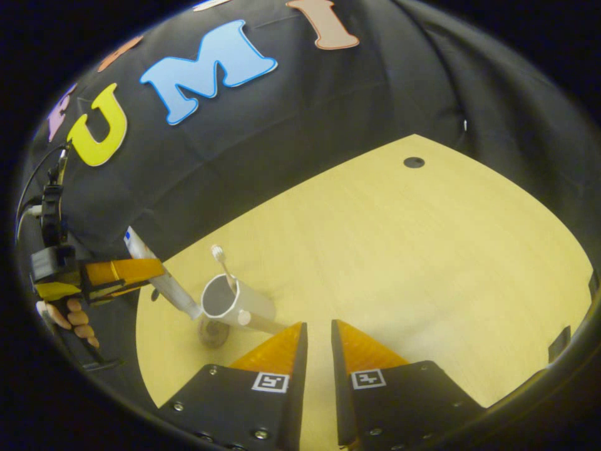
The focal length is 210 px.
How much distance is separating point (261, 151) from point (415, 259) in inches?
21.45

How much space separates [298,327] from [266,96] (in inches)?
24.49

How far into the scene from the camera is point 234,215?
731mm

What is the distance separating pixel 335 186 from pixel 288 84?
15.04 inches

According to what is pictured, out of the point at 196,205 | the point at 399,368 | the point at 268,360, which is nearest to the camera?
the point at 399,368

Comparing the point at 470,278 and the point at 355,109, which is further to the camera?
the point at 355,109

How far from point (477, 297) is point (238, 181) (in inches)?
28.19

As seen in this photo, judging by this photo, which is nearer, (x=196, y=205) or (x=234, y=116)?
(x=234, y=116)

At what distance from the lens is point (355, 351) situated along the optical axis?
94mm

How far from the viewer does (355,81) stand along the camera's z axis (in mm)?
467

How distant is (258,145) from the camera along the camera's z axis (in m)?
0.58

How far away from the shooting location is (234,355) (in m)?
0.30

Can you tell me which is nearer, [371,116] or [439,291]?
[439,291]

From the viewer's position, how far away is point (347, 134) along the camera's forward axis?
0.60 metres

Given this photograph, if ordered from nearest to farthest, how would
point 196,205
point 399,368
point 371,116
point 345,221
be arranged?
point 399,368
point 345,221
point 371,116
point 196,205

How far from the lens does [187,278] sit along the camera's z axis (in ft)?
1.73

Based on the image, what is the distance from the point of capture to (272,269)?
41.9 cm

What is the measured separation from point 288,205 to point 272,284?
0.843 feet

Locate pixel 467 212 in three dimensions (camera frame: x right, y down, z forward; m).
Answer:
(0.323, -0.032, 0.294)

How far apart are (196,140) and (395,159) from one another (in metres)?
0.60

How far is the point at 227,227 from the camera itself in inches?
24.29

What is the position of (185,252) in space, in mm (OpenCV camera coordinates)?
(-416, 105, 638)

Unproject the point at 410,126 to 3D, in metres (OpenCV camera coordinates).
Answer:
(0.407, -0.434, 0.596)
